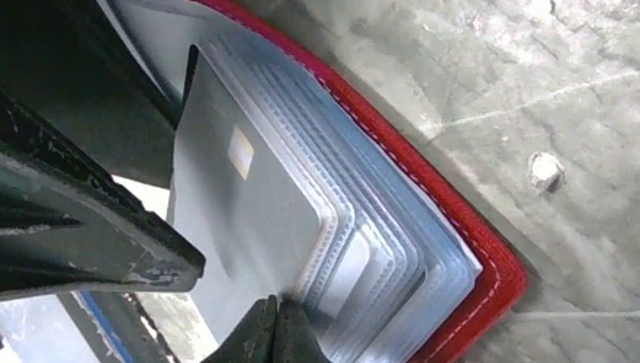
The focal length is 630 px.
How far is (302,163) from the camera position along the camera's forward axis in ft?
0.416

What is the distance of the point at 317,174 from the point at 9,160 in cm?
5.7

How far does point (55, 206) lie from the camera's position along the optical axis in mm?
133

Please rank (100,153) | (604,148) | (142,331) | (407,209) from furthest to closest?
(142,331), (100,153), (407,209), (604,148)

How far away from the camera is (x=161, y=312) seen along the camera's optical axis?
279mm

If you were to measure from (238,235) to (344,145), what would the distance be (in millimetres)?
40

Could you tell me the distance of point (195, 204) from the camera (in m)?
0.165

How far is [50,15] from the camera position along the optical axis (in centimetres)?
14.6

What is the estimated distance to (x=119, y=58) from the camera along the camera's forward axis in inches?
6.10

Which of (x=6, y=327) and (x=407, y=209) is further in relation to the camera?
(x=6, y=327)

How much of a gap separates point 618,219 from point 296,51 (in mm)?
72

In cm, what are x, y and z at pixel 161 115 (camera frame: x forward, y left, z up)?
(16.4, 4.1, 1.7)

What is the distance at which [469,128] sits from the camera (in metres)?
0.116

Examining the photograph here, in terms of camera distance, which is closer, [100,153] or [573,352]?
[573,352]

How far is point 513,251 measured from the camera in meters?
0.120

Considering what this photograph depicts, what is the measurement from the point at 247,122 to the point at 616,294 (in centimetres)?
7.9

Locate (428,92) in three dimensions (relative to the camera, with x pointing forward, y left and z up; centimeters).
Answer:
(12.0, -2.0, 1.6)

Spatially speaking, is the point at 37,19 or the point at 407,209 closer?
the point at 407,209

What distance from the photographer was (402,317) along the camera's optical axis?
0.432 feet

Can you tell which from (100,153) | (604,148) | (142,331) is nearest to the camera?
(604,148)

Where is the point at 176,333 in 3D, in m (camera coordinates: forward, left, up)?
(0.276, 0.065, -0.068)

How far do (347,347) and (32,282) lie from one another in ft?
0.249

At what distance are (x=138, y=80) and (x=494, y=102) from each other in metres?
0.090
